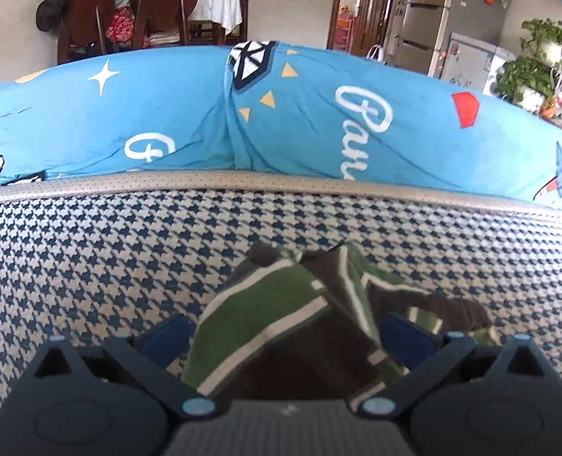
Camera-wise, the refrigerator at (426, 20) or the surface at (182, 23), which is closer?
the surface at (182, 23)
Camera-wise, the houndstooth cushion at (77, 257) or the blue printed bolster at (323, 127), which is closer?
the houndstooth cushion
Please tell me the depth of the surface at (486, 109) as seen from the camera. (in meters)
0.389 m
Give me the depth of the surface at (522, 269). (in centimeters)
32.6 cm
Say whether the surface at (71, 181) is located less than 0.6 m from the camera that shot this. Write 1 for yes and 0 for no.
1
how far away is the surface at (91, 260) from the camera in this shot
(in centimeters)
28.2 cm
